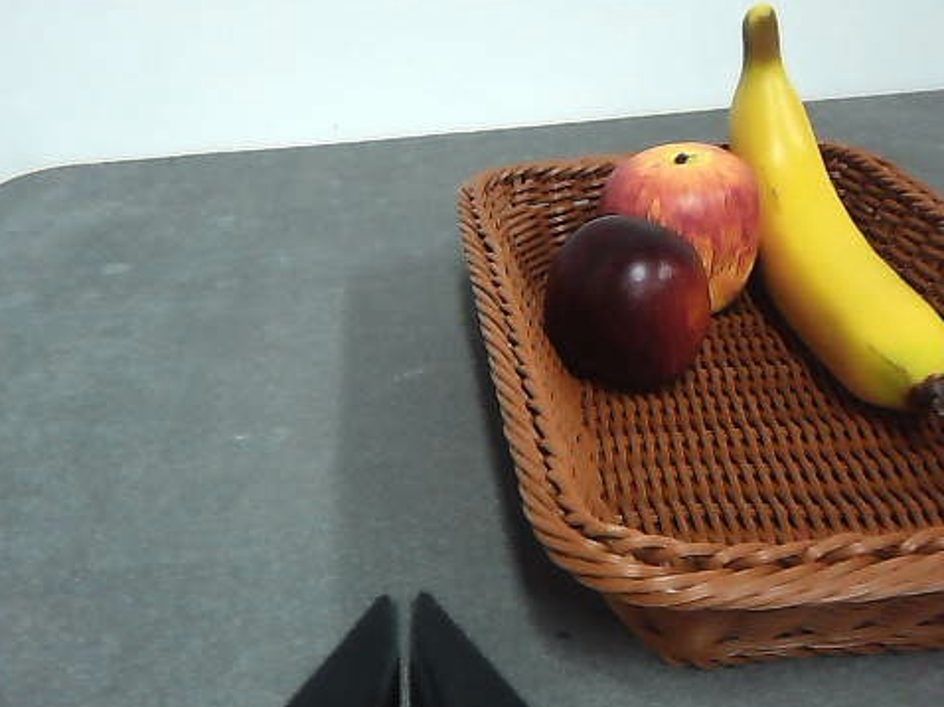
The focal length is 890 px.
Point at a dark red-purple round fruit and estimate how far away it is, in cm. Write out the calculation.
Pixel: (625, 295)
Edge pixels: (607, 384), (648, 221)
Apparent size = sqrt((648 - 607)^2 + (384 - 221)^2) = 168 px
True size: about 6.3 cm
Distance = focal length * true size / apparent size = 890 * 6.3 / 168 = 33.4 cm
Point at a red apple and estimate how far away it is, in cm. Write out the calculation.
Pixel: (696, 188)
Edge pixels: (639, 154), (754, 259)
Apparent size = sqrt((754 - 639)^2 + (259 - 154)^2) = 156 px
True size: about 6.6 cm
Distance = focal length * true size / apparent size = 890 * 6.6 / 156 = 37.7 cm
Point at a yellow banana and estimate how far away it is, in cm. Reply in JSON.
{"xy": [879, 336], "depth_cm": 31.5}
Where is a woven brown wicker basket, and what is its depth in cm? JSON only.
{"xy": [749, 512], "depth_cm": 29.6}
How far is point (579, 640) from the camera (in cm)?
26.7
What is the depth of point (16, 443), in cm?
37.7
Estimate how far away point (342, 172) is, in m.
0.648
